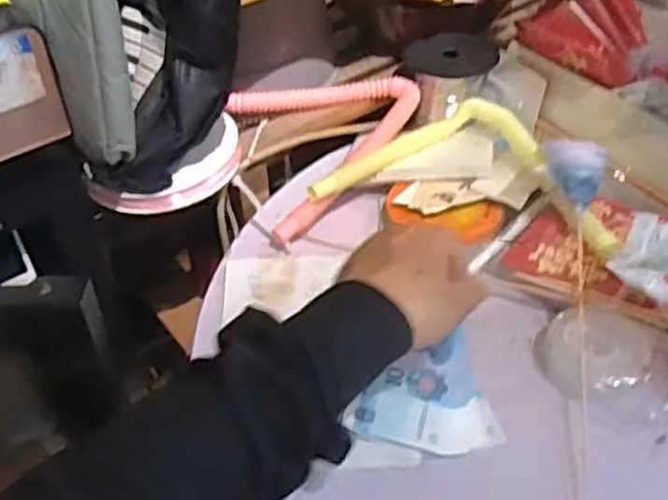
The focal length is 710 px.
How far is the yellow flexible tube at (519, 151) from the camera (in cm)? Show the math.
Opposite edges: (311, 187), (617, 250)
Physical span: about 27.8 cm
Span in pixels = sqrt((617 - 311)^2 + (250 - 187)^2) = 312 px
Distance = focal length * physical span / span in pixels = 710 * 27.8 / 312 = 63.3 cm
